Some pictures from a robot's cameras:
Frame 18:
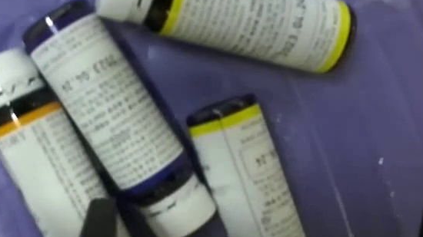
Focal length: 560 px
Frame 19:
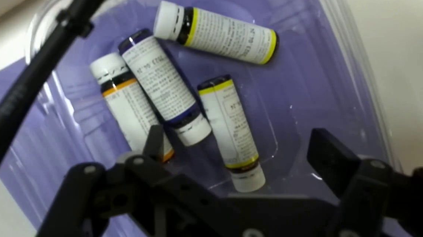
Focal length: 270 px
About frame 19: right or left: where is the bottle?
Left
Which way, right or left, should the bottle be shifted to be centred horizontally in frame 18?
Right
